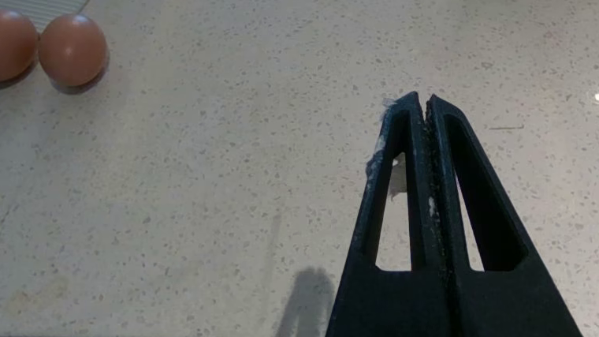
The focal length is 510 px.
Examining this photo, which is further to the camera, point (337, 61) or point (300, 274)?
point (337, 61)

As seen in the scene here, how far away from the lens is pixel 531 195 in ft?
1.065

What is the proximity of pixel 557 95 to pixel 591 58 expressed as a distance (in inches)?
2.00

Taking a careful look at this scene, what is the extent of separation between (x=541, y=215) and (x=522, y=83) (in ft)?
0.363

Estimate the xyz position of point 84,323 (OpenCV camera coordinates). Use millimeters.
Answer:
(-124, 90, 325)

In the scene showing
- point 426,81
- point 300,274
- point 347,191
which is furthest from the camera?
point 426,81

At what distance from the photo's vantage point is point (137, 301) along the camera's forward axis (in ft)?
1.073

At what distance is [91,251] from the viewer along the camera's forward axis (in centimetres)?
34.7

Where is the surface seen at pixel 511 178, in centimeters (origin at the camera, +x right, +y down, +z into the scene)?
(14.3, 0.7, 33.2)

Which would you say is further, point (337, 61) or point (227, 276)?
point (337, 61)

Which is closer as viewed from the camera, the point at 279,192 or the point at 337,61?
the point at 279,192

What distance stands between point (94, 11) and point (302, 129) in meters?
0.220

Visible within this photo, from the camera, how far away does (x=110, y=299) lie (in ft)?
1.084

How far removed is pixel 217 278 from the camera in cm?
32.7

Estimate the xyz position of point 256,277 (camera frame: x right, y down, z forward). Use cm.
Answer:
(-2.5, 6.6, 32.4)

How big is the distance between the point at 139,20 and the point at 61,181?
15.2 centimetres

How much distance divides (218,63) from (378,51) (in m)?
0.127

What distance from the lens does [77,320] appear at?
32.7 centimetres

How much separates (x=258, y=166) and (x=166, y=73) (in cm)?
11.6

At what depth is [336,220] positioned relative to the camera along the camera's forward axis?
1.098ft

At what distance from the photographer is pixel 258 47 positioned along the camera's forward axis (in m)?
0.415

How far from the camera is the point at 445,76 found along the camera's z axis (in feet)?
1.254

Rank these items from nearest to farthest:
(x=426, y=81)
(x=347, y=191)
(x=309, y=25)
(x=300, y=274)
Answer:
1. (x=300, y=274)
2. (x=347, y=191)
3. (x=426, y=81)
4. (x=309, y=25)
